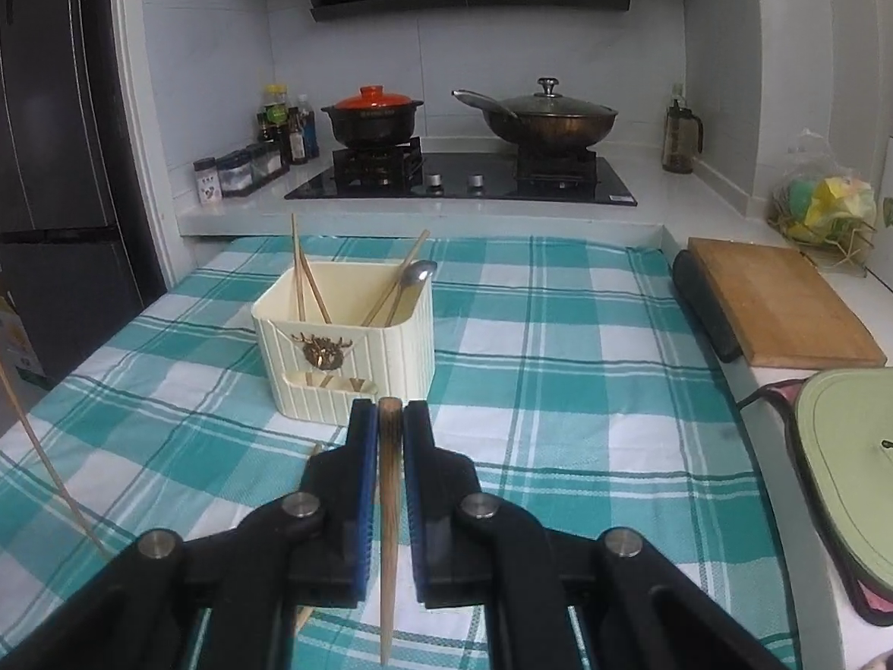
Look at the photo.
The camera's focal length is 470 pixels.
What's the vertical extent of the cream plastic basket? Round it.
Around 12 cm

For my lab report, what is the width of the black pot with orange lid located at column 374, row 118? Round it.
Around 20 cm

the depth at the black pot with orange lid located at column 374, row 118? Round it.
Around 102 cm

